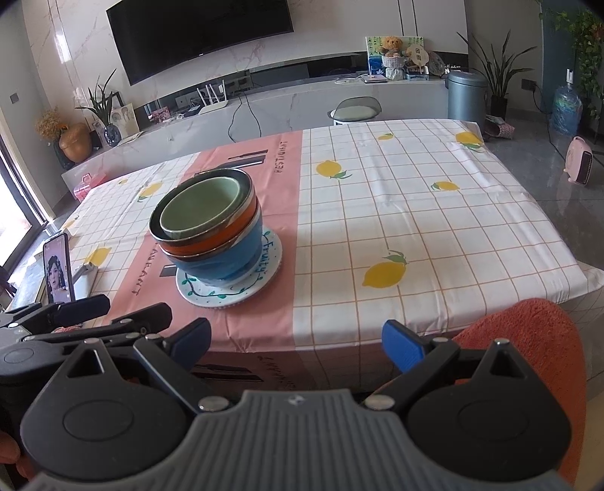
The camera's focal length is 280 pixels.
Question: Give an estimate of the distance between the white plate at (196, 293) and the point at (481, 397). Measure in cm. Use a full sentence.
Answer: The actual distance between the white plate at (196, 293) and the point at (481, 397) is close to 32.8 centimeters.

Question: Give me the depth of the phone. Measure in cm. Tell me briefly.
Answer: The phone is at a depth of 34.1 centimeters.

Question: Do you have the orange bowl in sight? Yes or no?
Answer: yes

